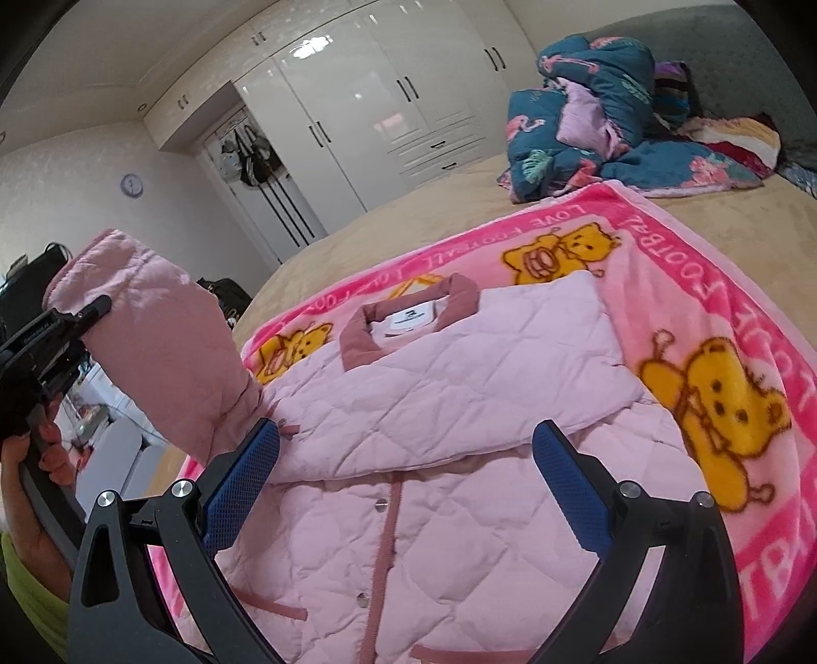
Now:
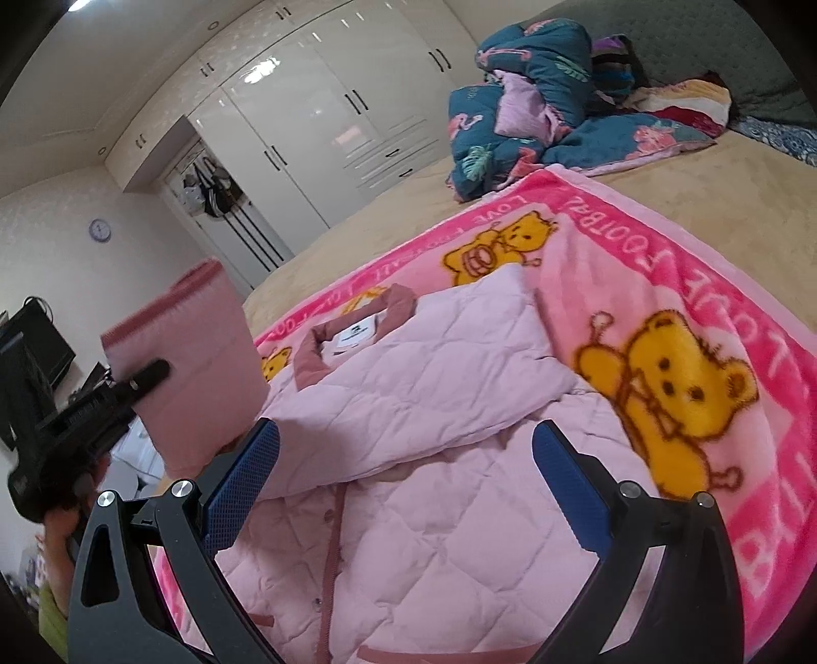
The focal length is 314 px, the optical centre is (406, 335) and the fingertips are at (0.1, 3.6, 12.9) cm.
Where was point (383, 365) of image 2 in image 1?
[453, 353]
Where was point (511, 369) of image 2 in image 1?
[589, 372]
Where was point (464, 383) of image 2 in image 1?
[545, 381]
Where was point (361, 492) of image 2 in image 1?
[422, 482]
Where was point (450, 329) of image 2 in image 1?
[527, 326]
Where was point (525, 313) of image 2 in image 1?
[601, 321]
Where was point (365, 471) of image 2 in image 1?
[432, 461]
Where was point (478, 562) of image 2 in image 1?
[554, 559]
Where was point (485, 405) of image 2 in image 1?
[565, 405]
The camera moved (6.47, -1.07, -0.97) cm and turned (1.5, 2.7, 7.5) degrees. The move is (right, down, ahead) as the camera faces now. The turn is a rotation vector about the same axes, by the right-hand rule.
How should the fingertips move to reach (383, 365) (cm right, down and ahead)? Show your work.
In image 1: (453, 353)
Lens distortion: small
With the camera's turn undone = (453, 353) rotated by (-1.5, -2.7, -7.5) degrees = (441, 356)
Shift in x = 441 − 383 = 58 px
Pixels from centre = 441 − 406 = 35 px
Depth = (focal length × move right − pixels from centre × move ahead) / shift = (314 × 6.47 − 35 × (-0.97)) / 58 = (2031.58 − (-33.95)) / 58 = 2065.53 / 58 = 35.6 cm
Right of the camera = (x − centre x) × depth / focal length = (383 − 406) × 35.6 / 314 = -2.6 cm
Down from the camera = (y − centre y) × depth / focal length = (365 − 335) × 35.6 / 314 = 3.4 cm
From the fingertips = (right, down, depth) − fingertips = (-2.6, 3.4, 35.6) − (0.1, 3.6, 12.9) = (-2.7, -0.2, 22.7) cm
If I closed now, would that point be between the fingertips? no
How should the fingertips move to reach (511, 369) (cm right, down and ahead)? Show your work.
In image 1: (589, 372)
Lens distortion: too large to triangulate
Estimated depth ≈ 26.2 cm
Right of the camera ≈ 9.2 cm
Down from the camera ≈ 2.9 cm
From the fingertips = (right, down, depth) − fingertips = (9.2, 2.9, 26.2) − (0.1, 3.6, 12.9) = (9.1, -0.7, 13.3) cm
If I closed now, would that point be between the fingertips? no
